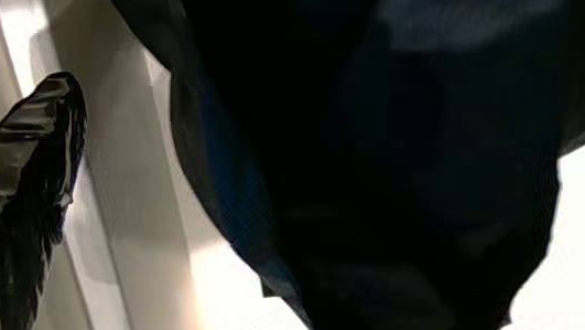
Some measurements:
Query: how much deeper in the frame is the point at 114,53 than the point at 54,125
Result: Roughly 8.3 cm.
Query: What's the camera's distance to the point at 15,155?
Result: Close to 10.6 cm.
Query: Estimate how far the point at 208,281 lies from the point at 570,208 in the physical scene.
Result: My estimate is 13.8 cm.
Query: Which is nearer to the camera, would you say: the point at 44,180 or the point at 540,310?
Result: The point at 44,180 is closer.
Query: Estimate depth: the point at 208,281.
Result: 27.8 cm from the camera.
